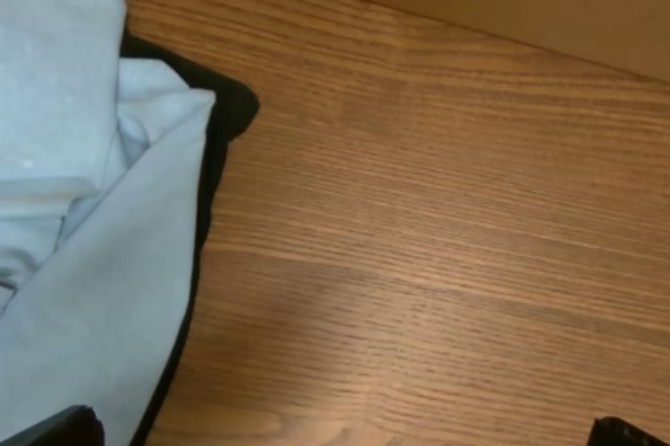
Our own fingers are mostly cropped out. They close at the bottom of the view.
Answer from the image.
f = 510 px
What distance separates the dark fabric at [236, 107] from the camera? No need to be exact. Answer in a sentence.
Answer: In camera coordinates, the dark fabric at [236, 107] has a depth of 0.29 m.
Tell me the sideways offset of the dark fabric at [236, 107] relative to the end effector. No need to be exact. Answer in a sentence.
Answer: The lateral move that lines the hand up with the dark fabric at [236, 107] is 0.06 m to the left.
In the camera on the hand, the dark fabric at [236, 107] is how much up or down from the gripper center line? No need to be exact. Answer in a sentence.
Answer: In the tool frame, the dark fabric at [236, 107]'s up/down displacement from the approach line is 0.02 m up.
